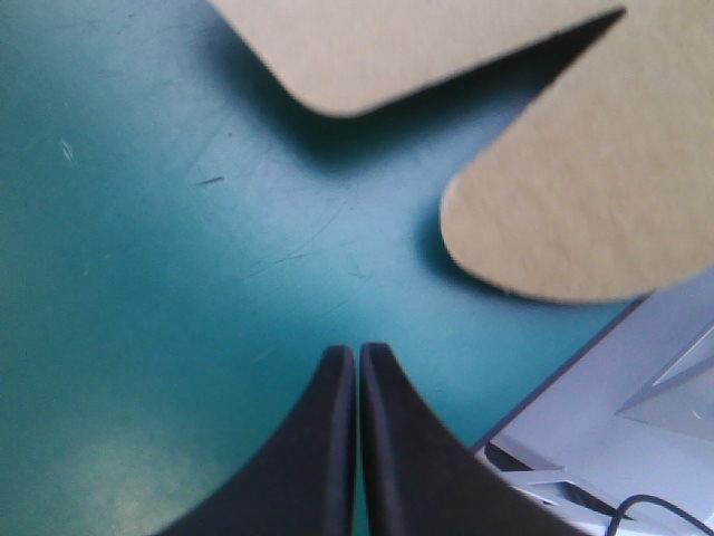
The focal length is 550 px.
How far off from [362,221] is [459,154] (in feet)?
0.138

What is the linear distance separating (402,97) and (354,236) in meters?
0.053

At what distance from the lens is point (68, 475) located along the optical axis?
0.589ft

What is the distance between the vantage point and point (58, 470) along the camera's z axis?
18.0 centimetres

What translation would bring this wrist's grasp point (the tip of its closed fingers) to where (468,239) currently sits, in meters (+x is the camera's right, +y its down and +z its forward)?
(0.035, -0.032, 0.056)

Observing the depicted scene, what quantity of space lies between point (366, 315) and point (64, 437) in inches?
4.16

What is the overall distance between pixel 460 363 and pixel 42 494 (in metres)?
0.141

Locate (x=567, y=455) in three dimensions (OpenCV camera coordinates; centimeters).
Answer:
(7.1, 7.1, 18.4)

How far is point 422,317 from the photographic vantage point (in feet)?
0.619

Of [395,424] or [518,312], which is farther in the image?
[518,312]

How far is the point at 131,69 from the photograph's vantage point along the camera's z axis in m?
0.199

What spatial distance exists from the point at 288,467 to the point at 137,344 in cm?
12.9

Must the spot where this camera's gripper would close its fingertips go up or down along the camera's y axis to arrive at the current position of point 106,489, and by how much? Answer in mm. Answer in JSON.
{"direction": "down", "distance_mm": 49}

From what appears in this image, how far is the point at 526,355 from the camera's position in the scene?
0.188 meters

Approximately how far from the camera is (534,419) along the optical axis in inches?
7.28

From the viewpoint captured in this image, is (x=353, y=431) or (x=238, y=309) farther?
(x=238, y=309)

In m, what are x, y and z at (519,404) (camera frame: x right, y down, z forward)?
(0.055, 0.055, 0.185)

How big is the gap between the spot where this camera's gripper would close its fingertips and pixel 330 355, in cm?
1.5

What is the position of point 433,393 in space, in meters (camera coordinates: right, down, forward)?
(0.027, 0.051, 0.186)

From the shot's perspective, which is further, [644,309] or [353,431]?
[644,309]

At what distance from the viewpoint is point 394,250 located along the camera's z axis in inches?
7.53

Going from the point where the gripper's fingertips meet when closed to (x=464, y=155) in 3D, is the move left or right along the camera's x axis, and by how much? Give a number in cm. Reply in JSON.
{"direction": "right", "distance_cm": 3.8}

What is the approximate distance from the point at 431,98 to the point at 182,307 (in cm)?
11.3

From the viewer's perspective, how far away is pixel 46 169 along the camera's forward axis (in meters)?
0.192

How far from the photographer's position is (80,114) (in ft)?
0.639
